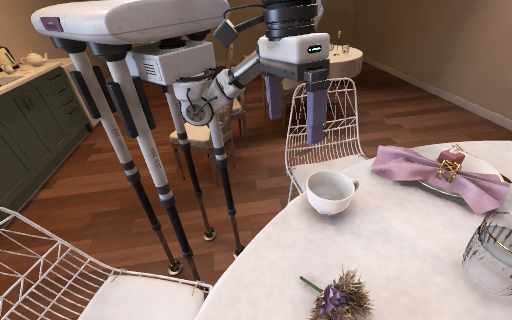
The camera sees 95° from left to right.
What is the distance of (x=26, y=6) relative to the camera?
3.120 m

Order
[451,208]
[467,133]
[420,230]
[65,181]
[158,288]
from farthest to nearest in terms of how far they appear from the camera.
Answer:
[467,133], [65,181], [158,288], [451,208], [420,230]

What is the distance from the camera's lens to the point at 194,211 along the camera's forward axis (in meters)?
1.973

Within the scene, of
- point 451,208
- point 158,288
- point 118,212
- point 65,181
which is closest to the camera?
point 451,208

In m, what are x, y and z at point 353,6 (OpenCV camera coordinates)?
(2.207, -3.474, 5.382)

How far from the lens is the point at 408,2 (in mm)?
3919

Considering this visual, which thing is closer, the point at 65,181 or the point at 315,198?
the point at 315,198

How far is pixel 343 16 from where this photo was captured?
5.471 meters

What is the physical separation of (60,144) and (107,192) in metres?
0.965

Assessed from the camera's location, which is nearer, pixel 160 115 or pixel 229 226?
pixel 229 226

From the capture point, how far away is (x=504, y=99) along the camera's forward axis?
273.4cm

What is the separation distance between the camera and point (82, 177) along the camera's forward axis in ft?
7.998

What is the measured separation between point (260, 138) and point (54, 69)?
2.438m

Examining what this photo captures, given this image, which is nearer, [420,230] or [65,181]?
[420,230]

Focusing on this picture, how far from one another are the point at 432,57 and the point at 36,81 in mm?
5085

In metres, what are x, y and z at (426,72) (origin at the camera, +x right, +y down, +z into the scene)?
(2.685, -1.378, 3.745)

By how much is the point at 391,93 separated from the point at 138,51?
4024 millimetres

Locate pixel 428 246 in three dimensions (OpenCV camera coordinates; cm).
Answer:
(29.2, 14.6, 40.3)

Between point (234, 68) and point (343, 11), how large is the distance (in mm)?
6021

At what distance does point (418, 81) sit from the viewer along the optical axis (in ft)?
12.816

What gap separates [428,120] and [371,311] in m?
3.412

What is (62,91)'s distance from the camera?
275.6cm

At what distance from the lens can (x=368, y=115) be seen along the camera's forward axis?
319.4cm
